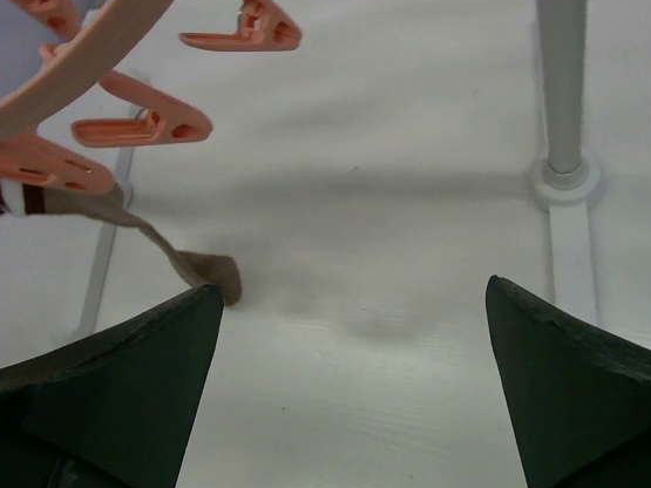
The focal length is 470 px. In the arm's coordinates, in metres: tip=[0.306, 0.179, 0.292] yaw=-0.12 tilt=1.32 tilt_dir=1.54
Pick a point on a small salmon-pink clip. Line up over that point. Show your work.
Small salmon-pink clip: pixel (26, 157)
Going straight down, the gripper lands at: (470, 382)
Error right in the picture ≈ -0.168 m
Error up in the picture ≈ 0.083 m
Picture right, in the arm's axes = (cos(yaw), sin(yaw)) = (cos(-0.12), sin(-0.12)) = (0.993, -0.120)
Picture up, in the arm's axes = (-sin(yaw), cos(yaw)) = (0.120, 0.993)
Move = error right × picture right + error up × picture up = -0.168 × (0.993, -0.120) + 0.083 × (0.120, 0.993) = (-0.157, 0.103) m
New position = tip + move = (0.306, 0.179) + (-0.157, 0.103) = (0.149, 0.282) m
Distance to move = √((-0.157)² + 0.103²) = 0.188 m
Lined up to begin with (within 0.02 m)? 0.188 ≥ 0.02, so no
